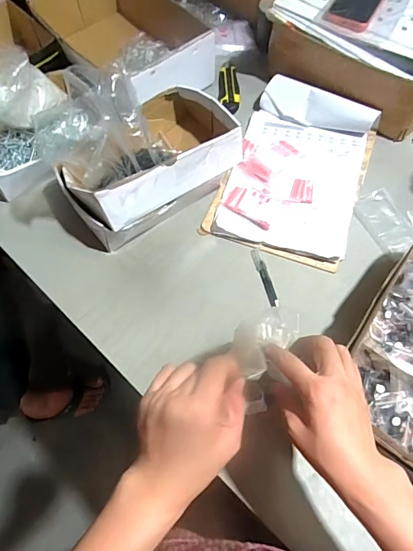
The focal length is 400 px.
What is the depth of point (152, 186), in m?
0.56
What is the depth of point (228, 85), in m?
0.80
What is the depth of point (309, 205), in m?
0.67
